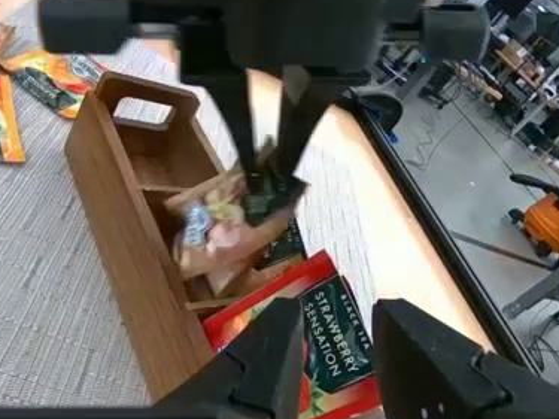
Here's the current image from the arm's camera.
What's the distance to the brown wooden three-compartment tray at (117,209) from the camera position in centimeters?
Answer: roughly 26.3 cm
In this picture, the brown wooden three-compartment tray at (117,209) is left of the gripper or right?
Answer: left
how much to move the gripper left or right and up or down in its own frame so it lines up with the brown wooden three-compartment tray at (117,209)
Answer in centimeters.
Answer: 10.7 cm to the left / 2.8 cm down
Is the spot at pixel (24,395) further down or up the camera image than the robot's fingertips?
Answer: down
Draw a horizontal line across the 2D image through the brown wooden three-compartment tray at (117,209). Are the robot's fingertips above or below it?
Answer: below
